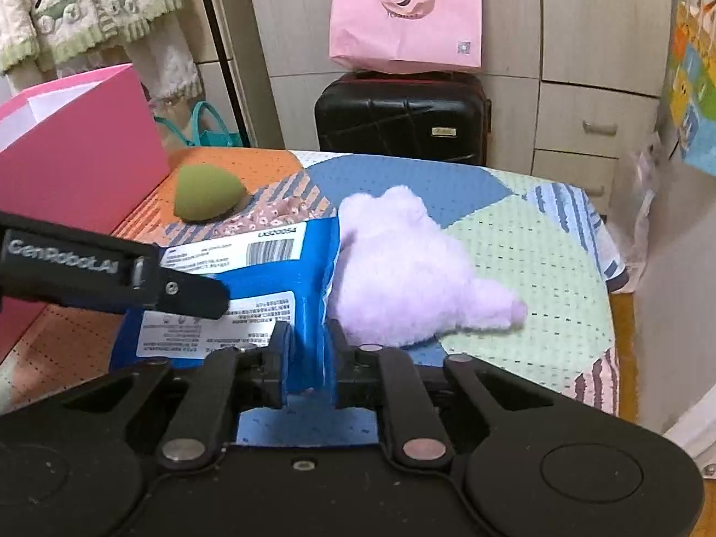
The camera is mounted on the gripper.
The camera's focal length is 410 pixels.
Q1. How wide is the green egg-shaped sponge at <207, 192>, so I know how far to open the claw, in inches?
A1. 2.0 in

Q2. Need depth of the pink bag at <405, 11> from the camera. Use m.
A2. 0.705 m

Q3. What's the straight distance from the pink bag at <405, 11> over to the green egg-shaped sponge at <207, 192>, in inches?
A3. 25.9 in

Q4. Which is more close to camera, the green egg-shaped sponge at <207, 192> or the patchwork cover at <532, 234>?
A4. the patchwork cover

